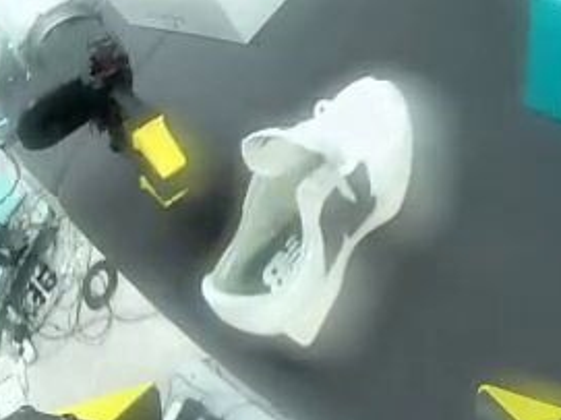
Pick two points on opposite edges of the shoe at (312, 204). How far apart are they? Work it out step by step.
Real size ~ 12.8 cm
Opposite edges: (249, 187), (381, 224)
Apparent size = sqrt((381 - 249)**2 + (224 - 187)**2) = 137 px
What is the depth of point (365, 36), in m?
0.536
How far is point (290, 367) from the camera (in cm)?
40.9
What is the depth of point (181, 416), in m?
1.079
